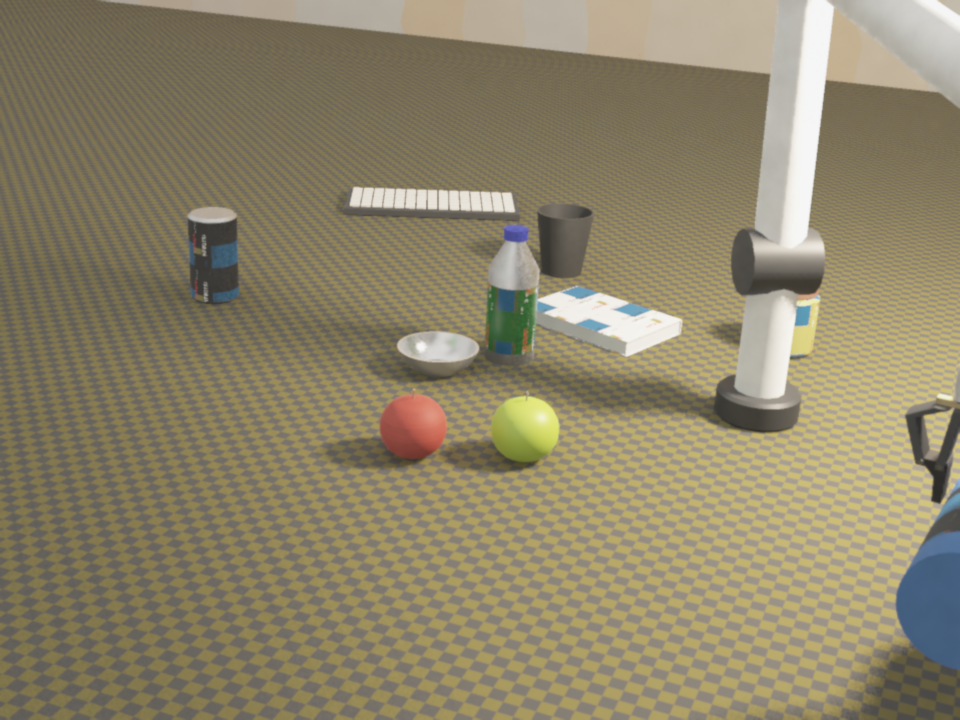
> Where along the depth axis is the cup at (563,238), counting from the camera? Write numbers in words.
One hundred ninety-three centimetres
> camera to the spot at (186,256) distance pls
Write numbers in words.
One hundred ninety-eight centimetres
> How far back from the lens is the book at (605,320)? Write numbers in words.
One hundred seventy-five centimetres
